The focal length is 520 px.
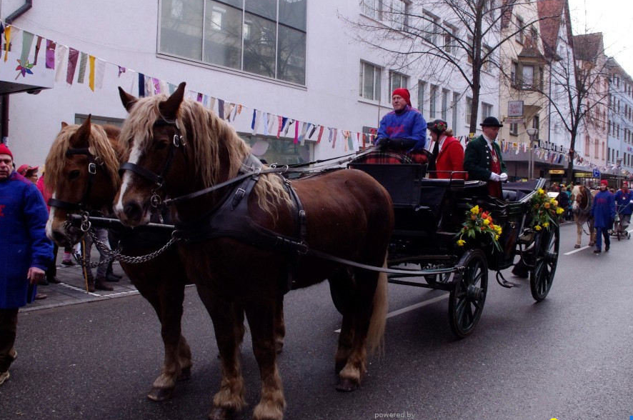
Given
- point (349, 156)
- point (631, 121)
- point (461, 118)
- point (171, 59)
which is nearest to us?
point (349, 156)

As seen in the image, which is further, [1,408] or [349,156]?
[349,156]

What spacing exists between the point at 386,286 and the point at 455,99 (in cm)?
2071

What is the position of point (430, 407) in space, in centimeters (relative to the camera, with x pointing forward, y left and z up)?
(363, -78, -135)

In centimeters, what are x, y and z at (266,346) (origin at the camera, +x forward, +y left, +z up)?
(326, 31, -83)

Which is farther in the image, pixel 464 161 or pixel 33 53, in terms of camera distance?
pixel 33 53

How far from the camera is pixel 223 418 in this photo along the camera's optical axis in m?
3.34

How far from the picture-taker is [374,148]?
17.3ft

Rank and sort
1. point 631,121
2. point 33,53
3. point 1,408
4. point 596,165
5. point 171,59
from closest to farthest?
1. point 1,408
2. point 33,53
3. point 171,59
4. point 596,165
5. point 631,121

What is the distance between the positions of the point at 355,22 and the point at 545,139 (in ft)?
66.7

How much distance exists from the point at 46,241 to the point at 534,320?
5.01m

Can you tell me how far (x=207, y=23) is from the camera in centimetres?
1286

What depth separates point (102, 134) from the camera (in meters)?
3.65

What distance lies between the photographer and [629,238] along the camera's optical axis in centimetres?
1725

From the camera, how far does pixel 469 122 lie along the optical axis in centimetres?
2503

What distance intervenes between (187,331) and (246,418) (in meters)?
2.06

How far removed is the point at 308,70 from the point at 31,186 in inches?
506

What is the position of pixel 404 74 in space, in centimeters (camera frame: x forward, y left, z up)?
(1994, -336, 521)

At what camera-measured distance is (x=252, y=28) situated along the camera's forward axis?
14165 mm

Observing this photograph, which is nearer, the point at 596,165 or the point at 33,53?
the point at 33,53

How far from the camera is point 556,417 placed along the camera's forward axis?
3506mm

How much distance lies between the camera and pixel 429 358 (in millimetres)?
4613

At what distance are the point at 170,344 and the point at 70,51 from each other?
19.0 feet
